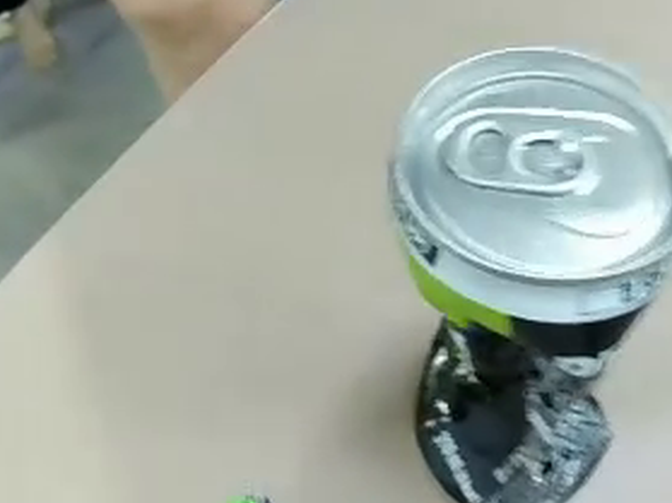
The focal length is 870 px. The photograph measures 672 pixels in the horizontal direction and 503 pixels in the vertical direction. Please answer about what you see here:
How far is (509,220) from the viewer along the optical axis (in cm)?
14.3

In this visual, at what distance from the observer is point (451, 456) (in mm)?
231

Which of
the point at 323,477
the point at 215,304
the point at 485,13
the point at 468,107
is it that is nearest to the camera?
the point at 468,107

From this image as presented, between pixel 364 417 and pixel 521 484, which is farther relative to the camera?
pixel 364 417

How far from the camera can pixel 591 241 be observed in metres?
0.14

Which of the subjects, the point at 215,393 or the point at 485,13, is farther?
the point at 485,13

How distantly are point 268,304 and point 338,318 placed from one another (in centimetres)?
2.4

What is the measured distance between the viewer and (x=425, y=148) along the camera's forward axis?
0.498 ft

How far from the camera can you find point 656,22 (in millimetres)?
328

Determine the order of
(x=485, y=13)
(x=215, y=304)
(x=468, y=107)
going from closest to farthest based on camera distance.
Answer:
(x=468, y=107) < (x=215, y=304) < (x=485, y=13)

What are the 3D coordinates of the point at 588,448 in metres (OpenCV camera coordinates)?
(0.067, 0.053, 0.223)

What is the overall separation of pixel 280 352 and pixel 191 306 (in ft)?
0.12

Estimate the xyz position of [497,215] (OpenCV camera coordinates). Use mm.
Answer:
(27, -6, 144)

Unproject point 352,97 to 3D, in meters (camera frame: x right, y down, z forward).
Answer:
(0.006, -0.058, 0.324)

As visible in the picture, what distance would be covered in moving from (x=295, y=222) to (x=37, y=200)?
1.24 m

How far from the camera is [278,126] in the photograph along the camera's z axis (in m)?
0.32

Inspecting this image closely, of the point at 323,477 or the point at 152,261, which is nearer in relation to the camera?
the point at 323,477

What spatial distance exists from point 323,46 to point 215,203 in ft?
0.27

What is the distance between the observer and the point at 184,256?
0.30 m

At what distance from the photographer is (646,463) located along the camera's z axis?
24.1 centimetres

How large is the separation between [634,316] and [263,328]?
0.15 m

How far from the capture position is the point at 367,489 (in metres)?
0.25

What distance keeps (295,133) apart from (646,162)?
0.18m
